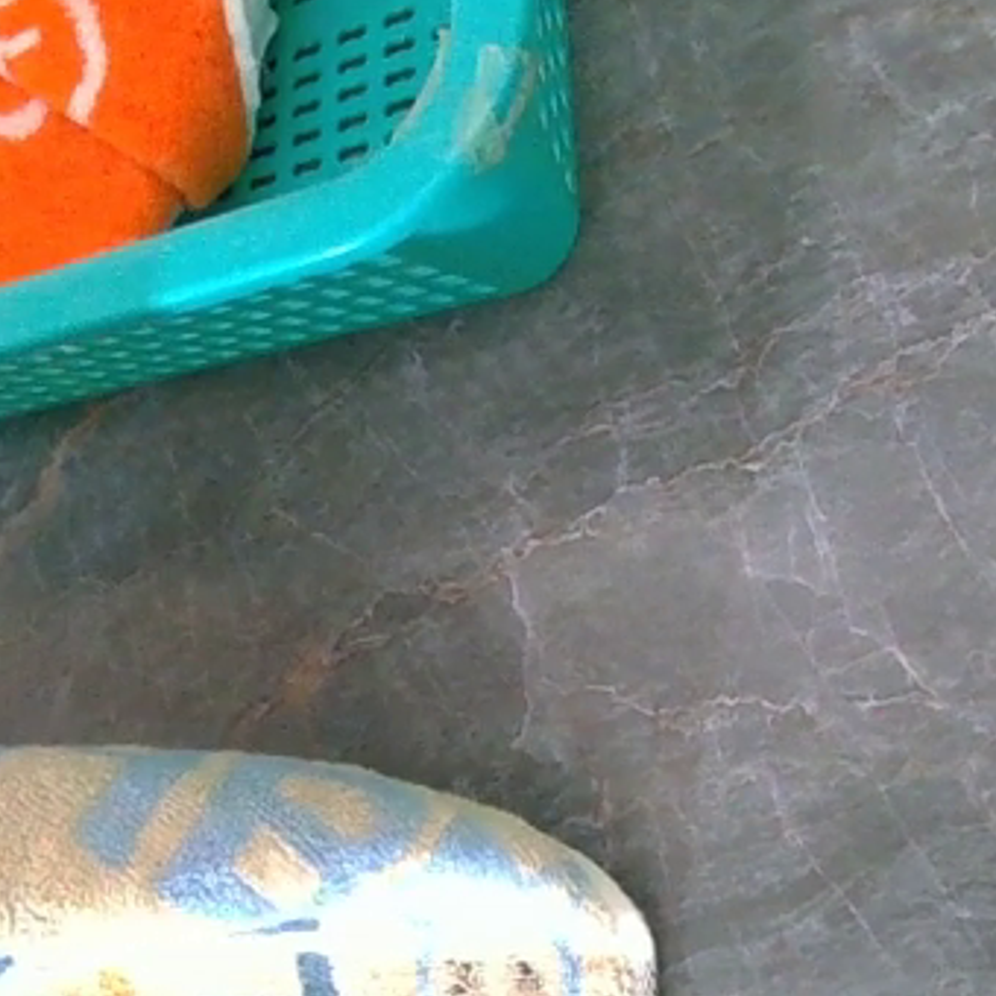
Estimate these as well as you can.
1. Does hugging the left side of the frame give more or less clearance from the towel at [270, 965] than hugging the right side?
less
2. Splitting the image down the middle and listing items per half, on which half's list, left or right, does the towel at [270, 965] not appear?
right
